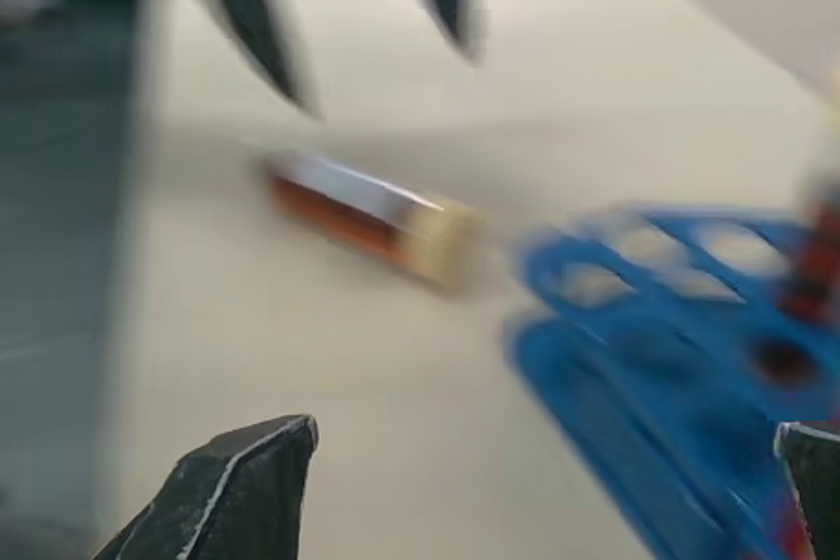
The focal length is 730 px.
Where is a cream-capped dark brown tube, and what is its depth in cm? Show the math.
Pixel: (422, 234)
Endpoints: (352, 245), (382, 183)
Span in pixels = √((382 - 352)² + (245 - 183)²) = 69 px
Actual span ≈ 2.9 cm
Distance from the camera = focal length · actual span / span in pixels = 730 · 2.9 / 69 = 30.7 cm
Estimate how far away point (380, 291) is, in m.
0.292
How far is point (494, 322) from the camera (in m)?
0.283
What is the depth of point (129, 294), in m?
0.282
